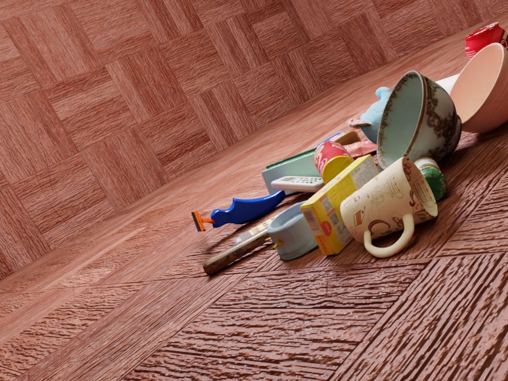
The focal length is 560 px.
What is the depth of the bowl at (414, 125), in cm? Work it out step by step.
Edge pixels: (412, 70), (412, 161)
Physical size ~ 14.1 cm
Size in pixels = 161 - 70 = 91 px
Distance from the camera = focal length * physical size / size in pixels = 560 * 14.1 / 91 = 86.8 cm
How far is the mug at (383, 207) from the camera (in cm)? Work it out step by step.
Edge pixels: (354, 238), (427, 182)
Physical size ~ 11.0 cm
Size in pixels = sqrt((427 - 354)**2 + (238 - 182)**2) = 92 px
Distance from the camera = focal length * physical size / size in pixels = 560 * 11.0 / 92 = 67.0 cm
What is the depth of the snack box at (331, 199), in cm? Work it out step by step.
Edge pixels: (310, 229), (379, 171)
Physical size ~ 12.3 cm
Size in pixels = sqrt((379 - 310)**2 + (229 - 171)**2) = 90 px
Distance from the camera = focal length * physical size / size in pixels = 560 * 12.3 / 90 = 76.5 cm
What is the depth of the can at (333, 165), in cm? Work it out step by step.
Edge pixels: (317, 170), (345, 148)
Physical size ~ 6.4 cm
Size in pixels = sqrt((345 - 317)**2 + (170 - 148)**2) = 36 px
Distance from the camera = focal length * physical size / size in pixels = 560 * 6.4 / 36 = 99.6 cm
